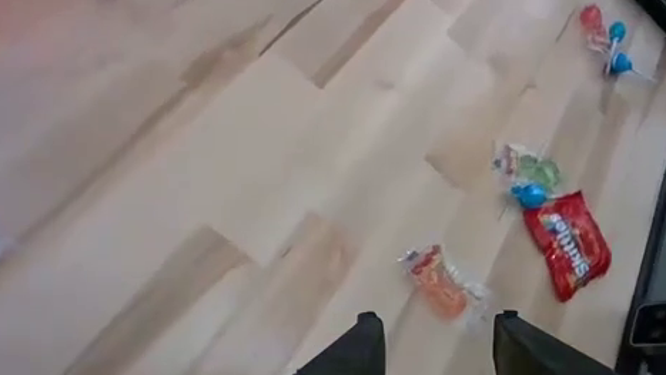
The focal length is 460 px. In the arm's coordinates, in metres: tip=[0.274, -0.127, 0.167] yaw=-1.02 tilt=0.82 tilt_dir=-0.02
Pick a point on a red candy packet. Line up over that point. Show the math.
Red candy packet: at (561, 224)
Spot straight below the gripper: (261, 371)
Gap right in the picture ≈ 0.229 m
Gap up in the picture ≈ 0.122 m
Picture right, in the arm's axes = (cos(yaw), sin(yaw)) = (cos(-1.02), sin(-1.02)) = (0.523, -0.852)
Picture up, in the arm's axes = (-sin(yaw), cos(yaw)) = (0.852, 0.523)
Move = gap right × picture right + gap up × picture up = 0.229 × (0.523, -0.852) + 0.122 × (0.852, 0.523) = (0.224, -0.131) m
New position = tip + move = (0.274, -0.127) + (0.224, -0.131) = (0.498, -0.258) m
Distance to move = √(0.224² + (-0.131)²) = 0.259 m
Already lined up (within 0.02 m)? 0.259 ≥ 0.02, so no
